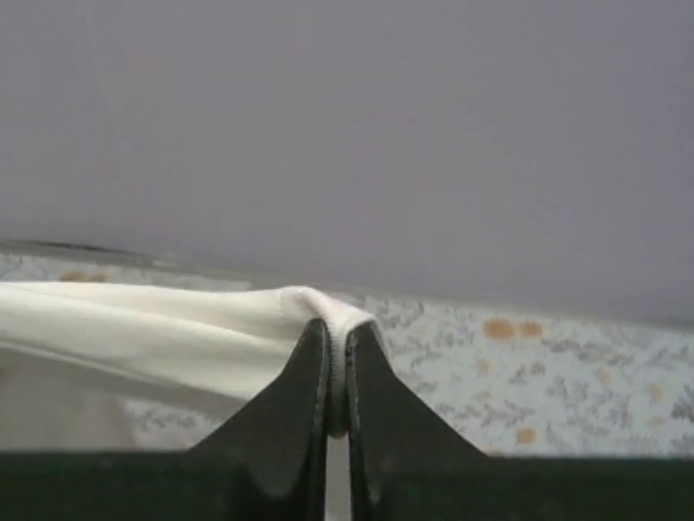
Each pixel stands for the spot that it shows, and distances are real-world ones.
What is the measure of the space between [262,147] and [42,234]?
17.17 inches

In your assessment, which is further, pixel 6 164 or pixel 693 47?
pixel 6 164

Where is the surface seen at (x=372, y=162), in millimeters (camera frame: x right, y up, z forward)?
(31, 122, 851)

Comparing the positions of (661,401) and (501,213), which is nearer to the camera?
(661,401)

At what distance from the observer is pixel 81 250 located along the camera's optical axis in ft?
3.465

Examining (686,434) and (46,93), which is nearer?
(686,434)

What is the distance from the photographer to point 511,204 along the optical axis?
0.839 m

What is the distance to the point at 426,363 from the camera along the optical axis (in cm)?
83.3

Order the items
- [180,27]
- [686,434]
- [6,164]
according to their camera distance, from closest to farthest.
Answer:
[686,434], [180,27], [6,164]

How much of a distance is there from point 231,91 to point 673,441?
642mm

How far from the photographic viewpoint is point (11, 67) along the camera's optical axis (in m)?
0.893

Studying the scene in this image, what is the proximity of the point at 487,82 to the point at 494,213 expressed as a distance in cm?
17.3

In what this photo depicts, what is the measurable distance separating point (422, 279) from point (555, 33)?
37.3 centimetres

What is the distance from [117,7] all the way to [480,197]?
19.36 inches

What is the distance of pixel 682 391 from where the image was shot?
77.5cm

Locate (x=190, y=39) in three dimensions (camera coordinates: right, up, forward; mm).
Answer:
(-185, 263, 806)

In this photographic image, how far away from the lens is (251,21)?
77.5 cm

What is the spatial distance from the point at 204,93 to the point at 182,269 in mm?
279

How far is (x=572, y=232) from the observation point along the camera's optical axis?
0.840 m

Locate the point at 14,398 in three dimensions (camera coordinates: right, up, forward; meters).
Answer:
(-0.106, -0.044, 0.218)

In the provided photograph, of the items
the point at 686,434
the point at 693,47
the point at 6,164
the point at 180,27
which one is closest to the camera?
the point at 693,47

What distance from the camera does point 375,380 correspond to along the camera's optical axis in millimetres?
105

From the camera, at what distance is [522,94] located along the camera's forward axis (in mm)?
751
